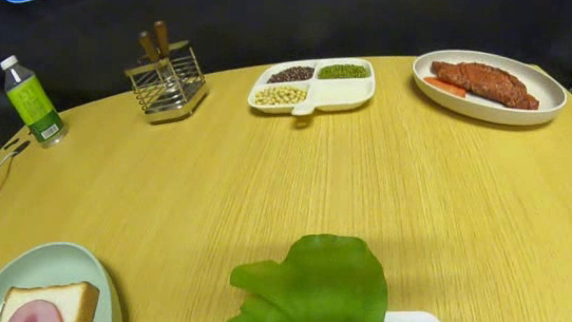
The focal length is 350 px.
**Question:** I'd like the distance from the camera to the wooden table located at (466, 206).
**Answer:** Maybe 257 mm.

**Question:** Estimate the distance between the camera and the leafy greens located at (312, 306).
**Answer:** Around 155 mm.

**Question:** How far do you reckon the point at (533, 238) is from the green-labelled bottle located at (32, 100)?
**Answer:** The distance is about 735 mm.

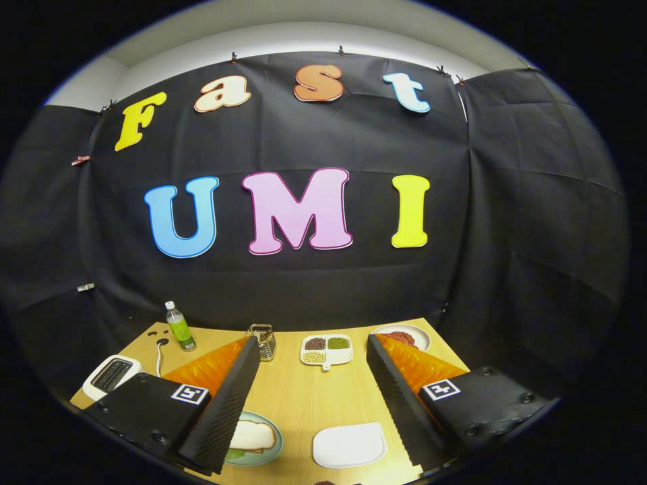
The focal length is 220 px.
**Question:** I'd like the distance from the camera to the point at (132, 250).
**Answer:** Maybe 694 mm.

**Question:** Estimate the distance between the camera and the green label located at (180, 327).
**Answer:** Around 564 mm.

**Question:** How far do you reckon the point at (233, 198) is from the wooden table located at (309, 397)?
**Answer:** The distance is about 749 mm.

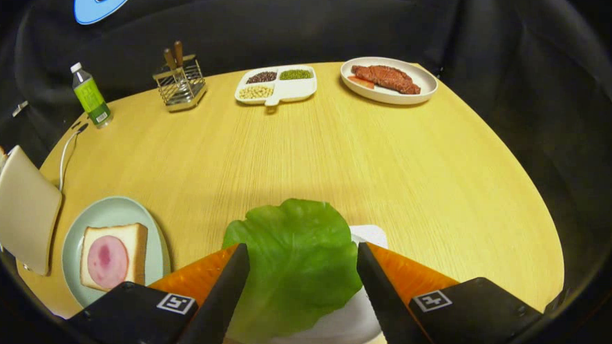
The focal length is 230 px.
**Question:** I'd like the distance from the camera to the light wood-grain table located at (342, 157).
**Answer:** Maybe 294 mm.

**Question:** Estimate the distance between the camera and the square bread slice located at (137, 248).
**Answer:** Around 184 mm.

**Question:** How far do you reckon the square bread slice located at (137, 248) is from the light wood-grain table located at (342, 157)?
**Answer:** The distance is about 285 mm.

